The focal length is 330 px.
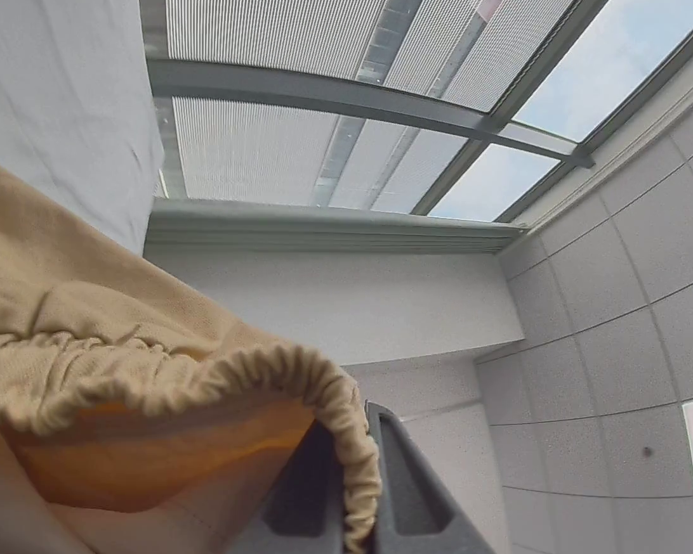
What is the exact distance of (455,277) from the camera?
2586mm

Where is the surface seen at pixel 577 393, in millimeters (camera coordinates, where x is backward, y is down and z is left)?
(-2044, 886, -1661)

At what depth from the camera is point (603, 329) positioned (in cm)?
187.2

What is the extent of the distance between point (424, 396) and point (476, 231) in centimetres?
147.0

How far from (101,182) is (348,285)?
1.714 meters

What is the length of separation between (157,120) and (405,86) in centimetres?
112.3

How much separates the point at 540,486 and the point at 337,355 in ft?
6.897

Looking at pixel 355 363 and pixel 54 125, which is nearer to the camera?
pixel 54 125

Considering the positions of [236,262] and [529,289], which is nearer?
[236,262]

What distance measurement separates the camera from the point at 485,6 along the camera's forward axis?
0.970m

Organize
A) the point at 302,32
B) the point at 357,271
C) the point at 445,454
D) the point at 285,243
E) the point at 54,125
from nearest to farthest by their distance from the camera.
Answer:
the point at 54,125 < the point at 302,32 < the point at 285,243 < the point at 357,271 < the point at 445,454

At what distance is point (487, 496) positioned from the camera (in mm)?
2608

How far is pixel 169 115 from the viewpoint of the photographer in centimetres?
118.8

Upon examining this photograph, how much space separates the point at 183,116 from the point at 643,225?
8.476ft

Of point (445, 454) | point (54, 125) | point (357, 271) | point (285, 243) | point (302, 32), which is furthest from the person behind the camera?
point (445, 454)

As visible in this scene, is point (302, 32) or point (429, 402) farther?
point (429, 402)

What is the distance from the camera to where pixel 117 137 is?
30.07 inches

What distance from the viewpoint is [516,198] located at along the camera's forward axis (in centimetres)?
240.1

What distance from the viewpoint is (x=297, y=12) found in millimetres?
960

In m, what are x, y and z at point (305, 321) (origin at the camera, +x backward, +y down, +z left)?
(-2.084, 0.285, 0.258)

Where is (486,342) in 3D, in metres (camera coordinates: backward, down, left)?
(-2.455, 0.529, -1.086)

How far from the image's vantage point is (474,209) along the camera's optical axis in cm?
244.8

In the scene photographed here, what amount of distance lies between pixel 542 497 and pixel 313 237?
279.7cm
